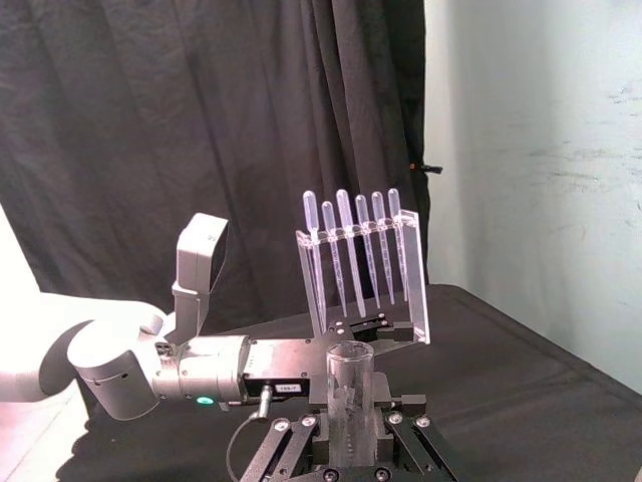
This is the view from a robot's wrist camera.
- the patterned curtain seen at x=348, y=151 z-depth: No patterned curtain visible
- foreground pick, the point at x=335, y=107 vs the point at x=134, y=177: The point at x=335, y=107
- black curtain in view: True
